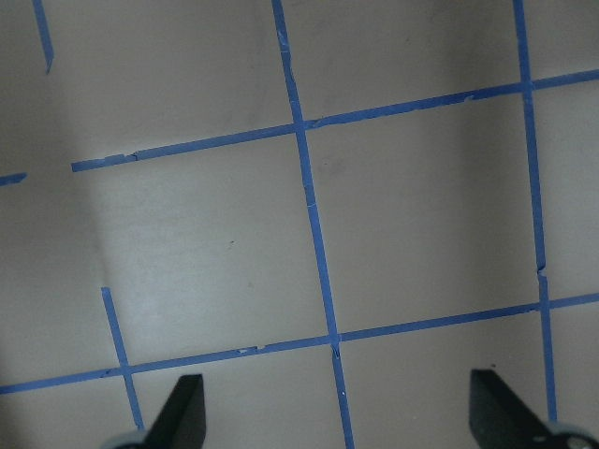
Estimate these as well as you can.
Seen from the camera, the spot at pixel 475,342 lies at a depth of 491 mm.
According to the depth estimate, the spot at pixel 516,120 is 450 mm from the camera.
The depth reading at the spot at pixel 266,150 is 461 mm.
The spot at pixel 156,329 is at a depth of 497 mm.
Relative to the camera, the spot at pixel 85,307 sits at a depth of 494 mm.
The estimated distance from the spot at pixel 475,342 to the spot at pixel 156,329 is 362 mm.
